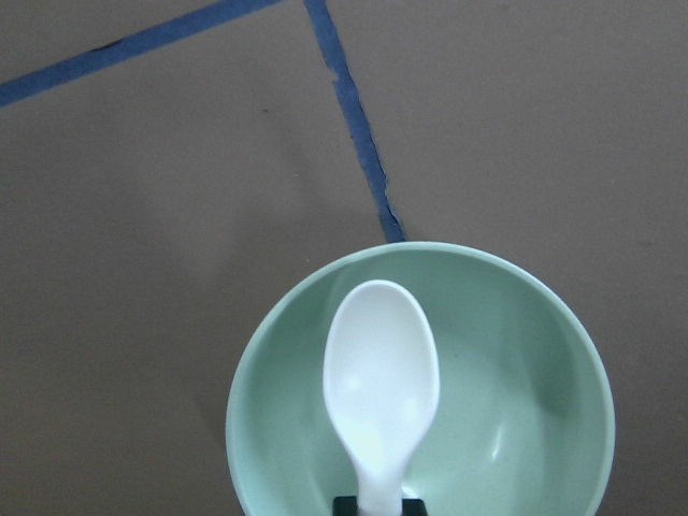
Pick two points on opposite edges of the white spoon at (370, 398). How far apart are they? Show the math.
Real size ≈ 3.6 cm
Edge pixels: (324, 398), (438, 398)
Apparent size = 438 - 324 = 114 px
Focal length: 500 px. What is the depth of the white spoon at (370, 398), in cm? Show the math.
Distance = focal length * real size / apparent size = 500 * 3.6 / 114 = 15.8 cm
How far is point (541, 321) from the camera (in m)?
0.195
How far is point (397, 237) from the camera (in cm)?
22.6
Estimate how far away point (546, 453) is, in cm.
20.0
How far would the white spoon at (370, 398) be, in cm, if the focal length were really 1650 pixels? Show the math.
Distance = focal length * real size / apparent size = 1650 * 3.6 / 114 = 52.1 cm
